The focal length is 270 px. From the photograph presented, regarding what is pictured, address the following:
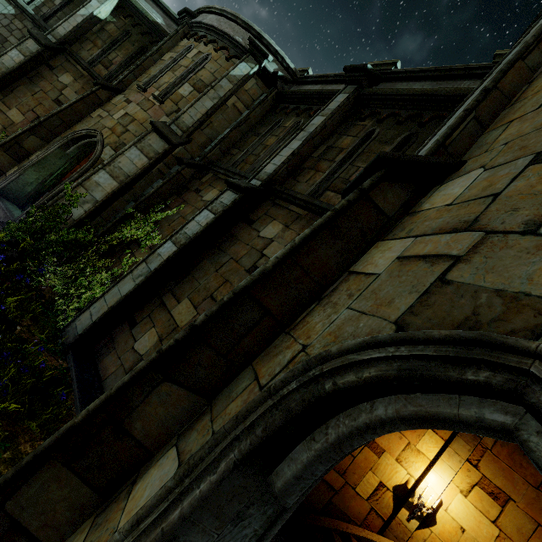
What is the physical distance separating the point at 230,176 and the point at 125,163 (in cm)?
325

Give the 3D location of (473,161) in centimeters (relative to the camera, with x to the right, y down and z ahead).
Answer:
(201, -109, 268)

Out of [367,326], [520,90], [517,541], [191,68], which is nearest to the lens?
[367,326]

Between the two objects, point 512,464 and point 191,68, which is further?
point 191,68

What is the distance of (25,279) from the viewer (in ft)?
20.4

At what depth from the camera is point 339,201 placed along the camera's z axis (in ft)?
19.1

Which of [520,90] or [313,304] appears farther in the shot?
[520,90]

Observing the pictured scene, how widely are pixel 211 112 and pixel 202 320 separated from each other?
8.97 meters

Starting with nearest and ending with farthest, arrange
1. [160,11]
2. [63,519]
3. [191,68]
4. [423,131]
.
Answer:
[63,519], [423,131], [191,68], [160,11]

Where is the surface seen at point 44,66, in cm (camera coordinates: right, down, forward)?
(-965, -871, 1155)

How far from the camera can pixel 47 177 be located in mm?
9484

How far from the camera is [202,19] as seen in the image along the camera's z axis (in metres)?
10.2

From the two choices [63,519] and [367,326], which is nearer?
[367,326]

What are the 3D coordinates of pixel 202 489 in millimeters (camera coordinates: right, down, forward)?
(-381, 1217, 1513)

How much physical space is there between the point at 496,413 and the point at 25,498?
3437mm

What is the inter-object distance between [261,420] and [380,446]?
7491mm

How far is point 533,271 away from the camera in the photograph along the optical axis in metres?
1.30

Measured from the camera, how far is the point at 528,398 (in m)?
0.96

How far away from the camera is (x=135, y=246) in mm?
7938

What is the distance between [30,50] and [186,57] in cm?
685

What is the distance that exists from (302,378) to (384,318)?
621 mm

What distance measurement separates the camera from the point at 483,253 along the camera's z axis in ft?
5.15

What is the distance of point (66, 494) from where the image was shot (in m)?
2.29
